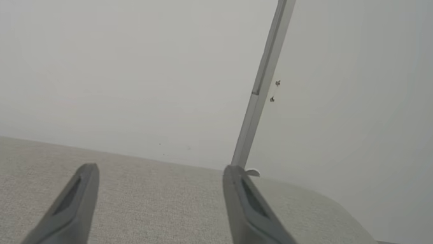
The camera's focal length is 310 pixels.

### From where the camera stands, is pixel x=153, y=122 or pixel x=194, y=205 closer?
pixel x=194, y=205

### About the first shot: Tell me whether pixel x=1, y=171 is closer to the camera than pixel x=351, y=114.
Yes

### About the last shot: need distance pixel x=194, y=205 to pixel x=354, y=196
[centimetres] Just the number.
63.7

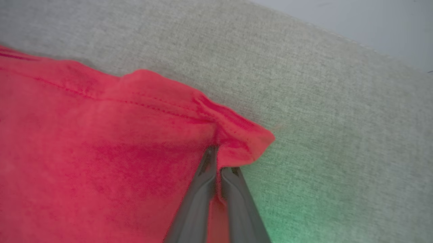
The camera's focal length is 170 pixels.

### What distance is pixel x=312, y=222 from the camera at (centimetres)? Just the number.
10.3

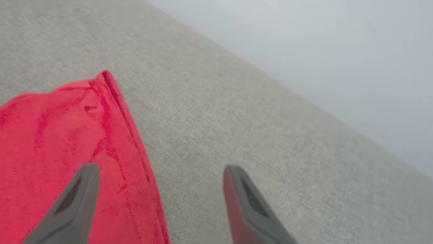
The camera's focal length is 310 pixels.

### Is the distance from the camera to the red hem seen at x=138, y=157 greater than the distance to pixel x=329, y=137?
No

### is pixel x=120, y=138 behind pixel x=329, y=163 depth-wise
No

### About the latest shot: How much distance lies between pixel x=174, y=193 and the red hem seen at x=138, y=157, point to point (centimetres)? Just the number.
3.7

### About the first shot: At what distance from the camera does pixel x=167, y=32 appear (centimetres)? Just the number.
58.2

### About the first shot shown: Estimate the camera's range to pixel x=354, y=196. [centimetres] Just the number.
89.4

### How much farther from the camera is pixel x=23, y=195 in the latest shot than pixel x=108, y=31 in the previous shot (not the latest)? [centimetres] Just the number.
7.2

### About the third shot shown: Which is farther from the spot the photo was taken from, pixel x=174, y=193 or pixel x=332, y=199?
pixel x=332, y=199

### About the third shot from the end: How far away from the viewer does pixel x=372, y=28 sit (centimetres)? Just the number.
72.7

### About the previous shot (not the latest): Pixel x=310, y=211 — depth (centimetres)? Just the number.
10.5

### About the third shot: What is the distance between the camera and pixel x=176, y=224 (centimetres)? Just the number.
22.3

